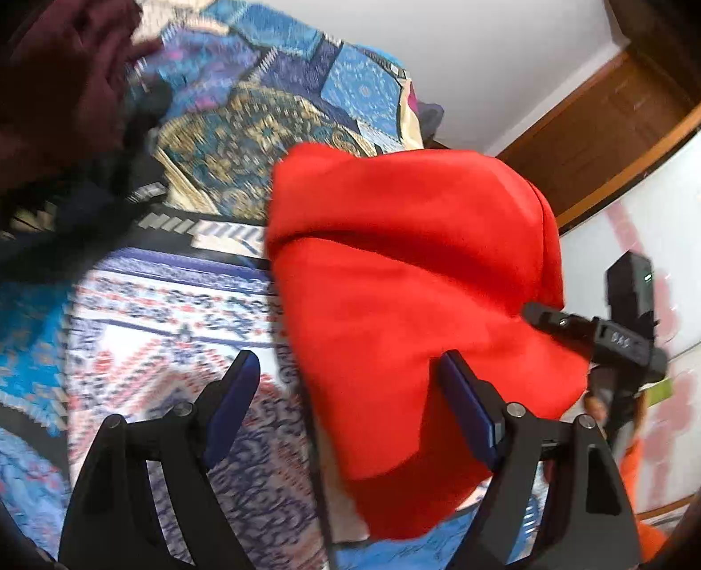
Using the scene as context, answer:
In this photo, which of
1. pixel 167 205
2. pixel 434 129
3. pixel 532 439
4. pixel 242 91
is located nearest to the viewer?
pixel 532 439

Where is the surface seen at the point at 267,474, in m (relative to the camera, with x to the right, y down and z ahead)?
(-0.044, 0.101, 0.115)

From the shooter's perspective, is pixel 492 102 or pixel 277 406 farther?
pixel 492 102

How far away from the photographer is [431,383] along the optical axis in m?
0.111

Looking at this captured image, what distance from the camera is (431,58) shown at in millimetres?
1008

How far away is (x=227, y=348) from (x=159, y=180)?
14.0cm

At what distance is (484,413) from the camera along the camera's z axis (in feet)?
0.232

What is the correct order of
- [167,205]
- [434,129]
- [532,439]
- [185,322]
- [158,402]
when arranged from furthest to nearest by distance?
[434,129] → [167,205] → [185,322] → [158,402] → [532,439]

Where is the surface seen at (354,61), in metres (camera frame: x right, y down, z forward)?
(0.008, -0.467, 0.429)

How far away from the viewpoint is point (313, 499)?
117mm

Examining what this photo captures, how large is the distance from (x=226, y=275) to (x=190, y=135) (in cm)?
14.4

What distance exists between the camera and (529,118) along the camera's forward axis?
1.406 metres

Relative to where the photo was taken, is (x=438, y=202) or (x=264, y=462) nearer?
(x=264, y=462)

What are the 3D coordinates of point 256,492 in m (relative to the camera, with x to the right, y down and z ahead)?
(-0.049, 0.108, 0.105)

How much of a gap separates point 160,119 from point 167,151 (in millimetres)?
57

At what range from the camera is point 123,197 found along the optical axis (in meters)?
0.133

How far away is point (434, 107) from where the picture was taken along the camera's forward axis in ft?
3.652

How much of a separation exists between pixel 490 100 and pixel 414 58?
2.147 feet

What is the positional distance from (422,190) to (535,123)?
2.104 metres

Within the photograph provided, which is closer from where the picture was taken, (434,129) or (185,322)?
(185,322)

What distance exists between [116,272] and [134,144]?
0.122 meters

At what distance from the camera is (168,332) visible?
12.6cm

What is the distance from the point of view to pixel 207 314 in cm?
14.0
